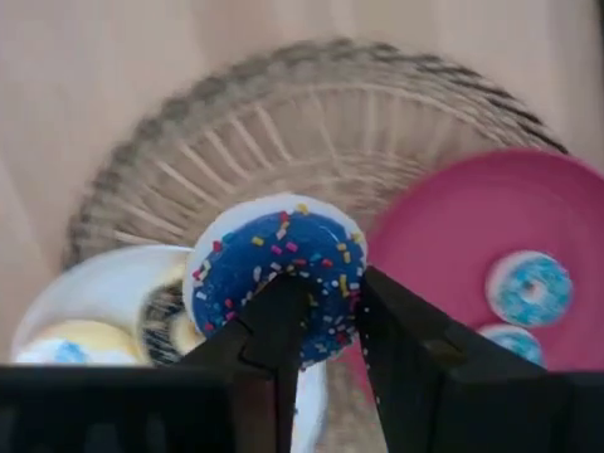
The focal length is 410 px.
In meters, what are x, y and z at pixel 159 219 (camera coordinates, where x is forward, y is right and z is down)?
(0.252, -0.090, -0.004)

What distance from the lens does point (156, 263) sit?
0.232 meters

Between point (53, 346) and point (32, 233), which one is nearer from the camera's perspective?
point (53, 346)

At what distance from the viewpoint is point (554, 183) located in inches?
10.00

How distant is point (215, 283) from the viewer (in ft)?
0.323

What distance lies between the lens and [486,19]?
25.4cm

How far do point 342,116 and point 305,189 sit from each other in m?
0.051

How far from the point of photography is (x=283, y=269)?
9.7 cm

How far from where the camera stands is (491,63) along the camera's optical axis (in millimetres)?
260

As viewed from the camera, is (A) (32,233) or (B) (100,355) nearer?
(B) (100,355)

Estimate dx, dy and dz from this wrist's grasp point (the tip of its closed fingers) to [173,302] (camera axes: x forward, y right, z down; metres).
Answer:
(0.120, -0.080, 0.025)

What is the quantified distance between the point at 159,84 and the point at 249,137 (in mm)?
63

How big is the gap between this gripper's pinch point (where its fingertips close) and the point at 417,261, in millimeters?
170

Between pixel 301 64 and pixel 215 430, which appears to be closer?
pixel 215 430

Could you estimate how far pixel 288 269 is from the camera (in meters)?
0.097

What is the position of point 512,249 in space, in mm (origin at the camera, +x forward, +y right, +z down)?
(270, 137, 15)

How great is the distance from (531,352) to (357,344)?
116 mm

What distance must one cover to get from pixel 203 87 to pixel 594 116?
0.833 feet

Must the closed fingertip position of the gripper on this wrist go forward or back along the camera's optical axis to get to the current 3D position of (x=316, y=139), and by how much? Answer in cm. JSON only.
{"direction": "forward", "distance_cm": 14.4}

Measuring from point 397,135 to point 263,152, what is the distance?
85mm

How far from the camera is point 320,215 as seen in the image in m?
0.097

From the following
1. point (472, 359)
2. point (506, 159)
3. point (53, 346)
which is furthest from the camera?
point (506, 159)

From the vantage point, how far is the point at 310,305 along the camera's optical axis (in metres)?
0.100

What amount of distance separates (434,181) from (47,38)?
243mm

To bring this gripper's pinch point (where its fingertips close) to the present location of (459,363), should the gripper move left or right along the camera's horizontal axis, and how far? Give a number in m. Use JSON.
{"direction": "right", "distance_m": 0.018}

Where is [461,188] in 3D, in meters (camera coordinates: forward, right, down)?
(0.254, 0.097, -0.024)

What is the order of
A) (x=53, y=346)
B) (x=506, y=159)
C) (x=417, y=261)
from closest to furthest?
(x=53, y=346) < (x=506, y=159) < (x=417, y=261)
